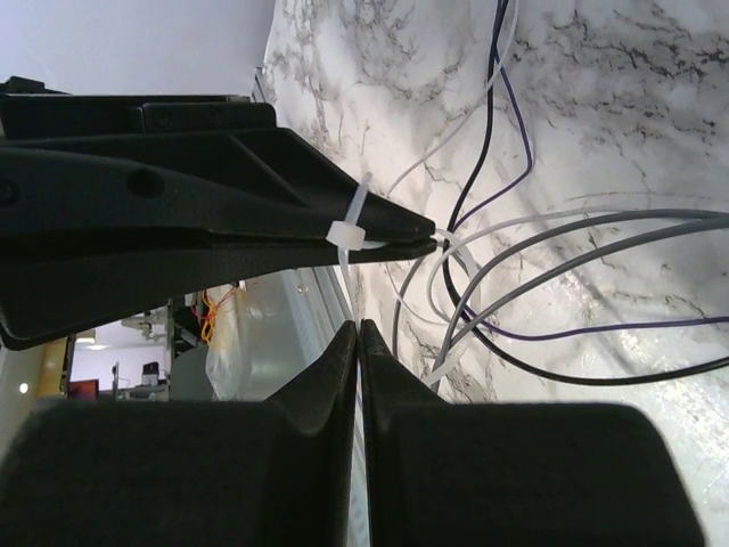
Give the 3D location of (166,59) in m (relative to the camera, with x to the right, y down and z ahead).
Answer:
(-0.304, -0.328, 0.673)

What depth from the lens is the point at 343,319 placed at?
0.402 metres

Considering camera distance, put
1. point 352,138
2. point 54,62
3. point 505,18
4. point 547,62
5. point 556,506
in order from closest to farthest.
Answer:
point 556,506 < point 547,62 < point 505,18 < point 352,138 < point 54,62

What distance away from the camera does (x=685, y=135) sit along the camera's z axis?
0.489 ft

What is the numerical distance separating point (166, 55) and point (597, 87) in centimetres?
68.1

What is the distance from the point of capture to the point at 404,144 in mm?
312

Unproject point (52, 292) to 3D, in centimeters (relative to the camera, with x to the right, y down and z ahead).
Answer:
(-8.4, 0.4, 11.8)

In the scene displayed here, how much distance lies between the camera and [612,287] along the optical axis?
6.75 inches

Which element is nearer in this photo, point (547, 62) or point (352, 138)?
point (547, 62)

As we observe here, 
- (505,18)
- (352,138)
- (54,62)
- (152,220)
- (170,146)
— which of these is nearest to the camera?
(152,220)

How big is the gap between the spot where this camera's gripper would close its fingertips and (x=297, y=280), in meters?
0.380

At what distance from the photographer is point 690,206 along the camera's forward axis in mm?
147

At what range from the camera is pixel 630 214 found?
0.165m

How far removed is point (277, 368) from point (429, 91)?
43.0cm

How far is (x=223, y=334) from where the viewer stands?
80.6 cm

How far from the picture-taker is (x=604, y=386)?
174mm

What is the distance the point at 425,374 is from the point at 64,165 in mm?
229

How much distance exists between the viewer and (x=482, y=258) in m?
0.237

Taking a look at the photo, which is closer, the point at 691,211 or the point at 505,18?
the point at 691,211

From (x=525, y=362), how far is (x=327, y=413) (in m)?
0.160

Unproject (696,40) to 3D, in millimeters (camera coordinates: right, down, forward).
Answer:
(109, -78, 147)

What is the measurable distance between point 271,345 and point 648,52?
553 millimetres

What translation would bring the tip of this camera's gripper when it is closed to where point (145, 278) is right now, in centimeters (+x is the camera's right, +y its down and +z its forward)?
(-5.6, -1.7, -2.4)

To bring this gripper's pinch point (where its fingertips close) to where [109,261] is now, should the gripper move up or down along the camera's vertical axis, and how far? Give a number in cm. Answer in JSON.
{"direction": "up", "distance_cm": 2.2}

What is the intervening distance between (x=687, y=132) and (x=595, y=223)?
44 mm

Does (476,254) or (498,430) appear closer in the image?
(498,430)

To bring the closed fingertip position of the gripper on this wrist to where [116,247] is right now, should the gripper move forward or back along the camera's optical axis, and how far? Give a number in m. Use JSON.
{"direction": "back", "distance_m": 0.029}
